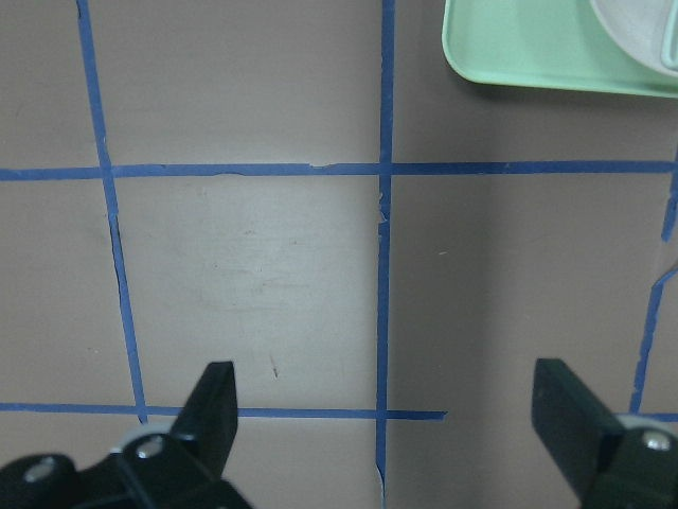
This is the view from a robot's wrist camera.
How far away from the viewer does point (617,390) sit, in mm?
461

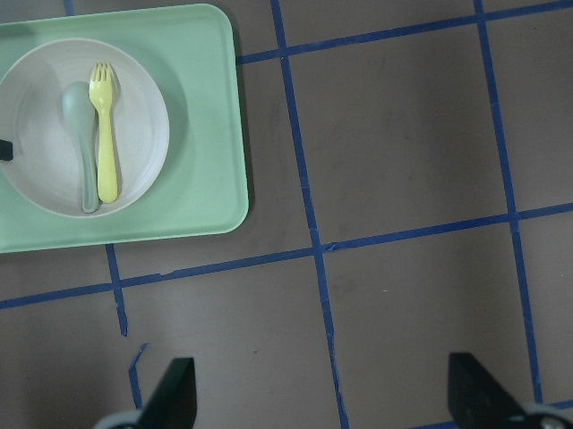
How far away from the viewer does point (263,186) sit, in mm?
493

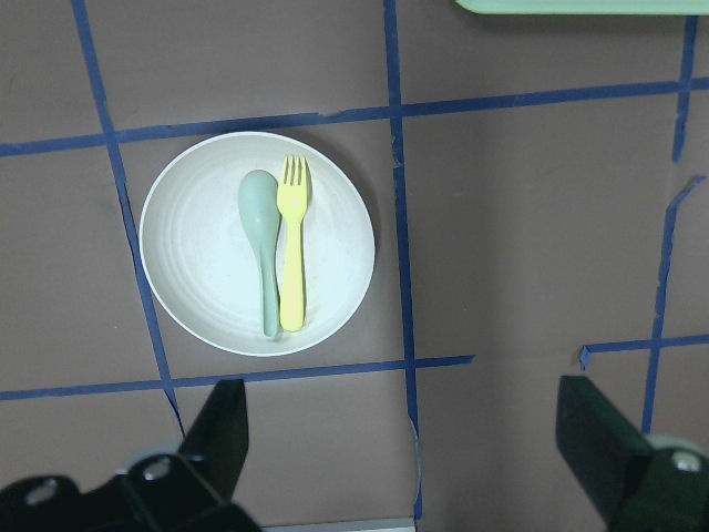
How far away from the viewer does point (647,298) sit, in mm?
484

